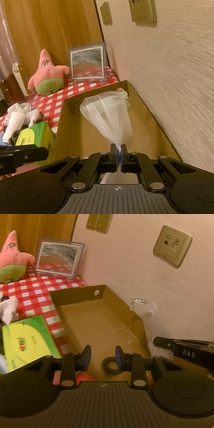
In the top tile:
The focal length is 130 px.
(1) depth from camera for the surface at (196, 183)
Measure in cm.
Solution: About 5.1cm.
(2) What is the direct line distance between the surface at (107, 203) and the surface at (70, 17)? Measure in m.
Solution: About 0.772m.
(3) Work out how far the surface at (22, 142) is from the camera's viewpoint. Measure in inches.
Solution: About 10.7in.
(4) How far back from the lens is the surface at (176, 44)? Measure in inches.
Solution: About 4.9in.
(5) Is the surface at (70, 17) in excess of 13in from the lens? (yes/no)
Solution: Yes.
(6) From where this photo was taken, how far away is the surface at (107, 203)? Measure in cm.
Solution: About 4.7cm.
